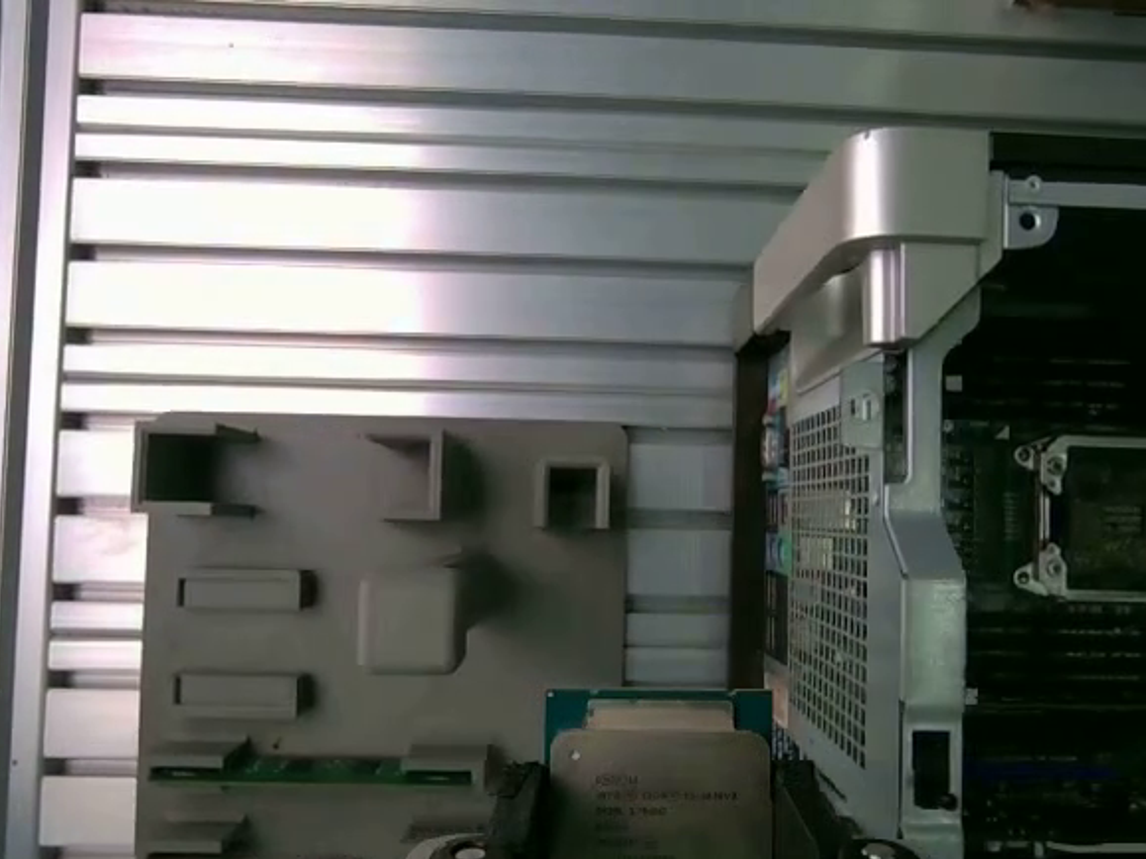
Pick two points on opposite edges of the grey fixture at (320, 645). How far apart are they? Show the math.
Physical size: about 21.6 cm
Endpoints: (145, 645), (622, 645)
Apparent size = 622 - 145 = 477 px
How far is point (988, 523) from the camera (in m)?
0.354
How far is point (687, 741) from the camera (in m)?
0.151
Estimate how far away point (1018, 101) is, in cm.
37.9
